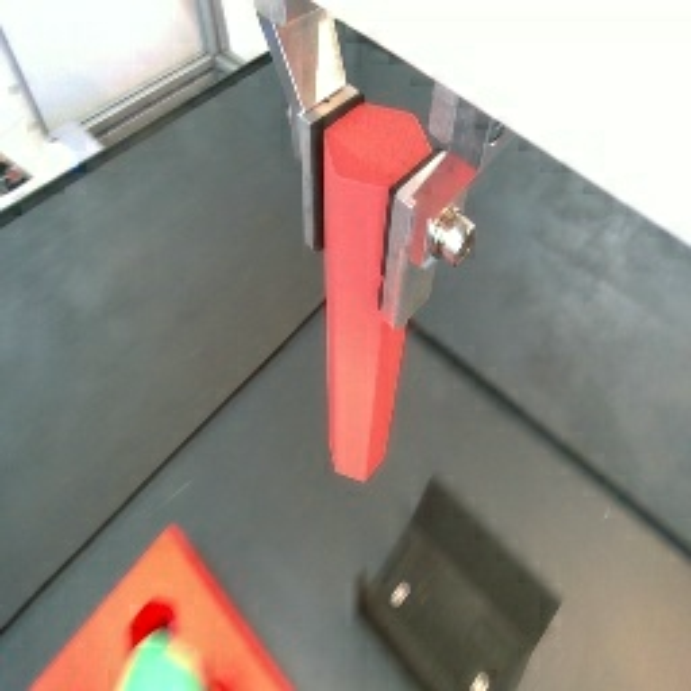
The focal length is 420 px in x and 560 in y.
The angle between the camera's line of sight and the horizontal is 49°.
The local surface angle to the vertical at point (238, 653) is 88°.
